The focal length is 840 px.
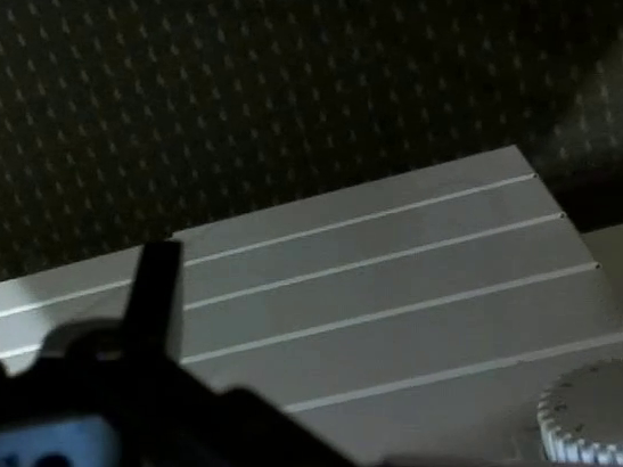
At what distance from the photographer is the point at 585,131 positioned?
0.873m

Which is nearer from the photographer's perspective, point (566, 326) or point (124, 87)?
point (566, 326)

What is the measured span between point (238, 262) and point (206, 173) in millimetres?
258

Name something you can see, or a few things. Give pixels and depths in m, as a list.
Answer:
- white radiator [358, 303]: 0.566 m
- knob [612, 411]: 0.336 m

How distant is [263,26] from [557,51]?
0.968 ft

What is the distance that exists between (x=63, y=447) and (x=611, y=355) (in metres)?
0.382

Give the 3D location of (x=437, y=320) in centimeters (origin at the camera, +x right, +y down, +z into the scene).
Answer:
(7.7, 5.3, 52.0)

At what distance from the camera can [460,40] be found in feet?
2.742

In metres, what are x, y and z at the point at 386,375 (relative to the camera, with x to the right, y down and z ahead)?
(0.042, 0.080, 0.485)

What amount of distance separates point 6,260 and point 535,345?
69.0 centimetres

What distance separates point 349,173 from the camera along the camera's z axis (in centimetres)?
90.3

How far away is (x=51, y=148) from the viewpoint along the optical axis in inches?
35.56

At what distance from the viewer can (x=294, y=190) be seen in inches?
35.99

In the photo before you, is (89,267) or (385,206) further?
(89,267)

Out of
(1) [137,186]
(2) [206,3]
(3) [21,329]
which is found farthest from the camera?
(1) [137,186]

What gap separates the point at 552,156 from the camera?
2.909 ft

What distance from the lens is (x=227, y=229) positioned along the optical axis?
0.737m

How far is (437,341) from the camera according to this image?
0.500 meters
